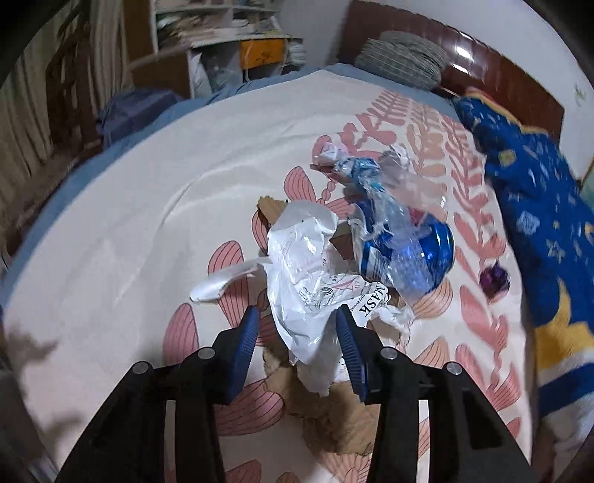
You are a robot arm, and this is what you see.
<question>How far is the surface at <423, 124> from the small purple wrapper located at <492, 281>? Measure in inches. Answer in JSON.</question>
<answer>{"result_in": 19.1}</answer>
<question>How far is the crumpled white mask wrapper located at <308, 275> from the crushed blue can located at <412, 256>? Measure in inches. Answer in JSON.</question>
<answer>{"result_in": 3.0}</answer>
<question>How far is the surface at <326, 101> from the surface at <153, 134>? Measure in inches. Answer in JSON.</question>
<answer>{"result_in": 15.0}</answer>
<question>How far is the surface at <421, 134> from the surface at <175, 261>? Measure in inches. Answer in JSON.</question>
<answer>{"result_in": 21.4}</answer>
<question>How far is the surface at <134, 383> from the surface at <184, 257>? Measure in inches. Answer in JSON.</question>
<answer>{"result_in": 5.0}</answer>
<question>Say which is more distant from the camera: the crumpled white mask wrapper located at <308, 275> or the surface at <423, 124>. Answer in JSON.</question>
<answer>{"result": "surface at <423, 124>"}</answer>
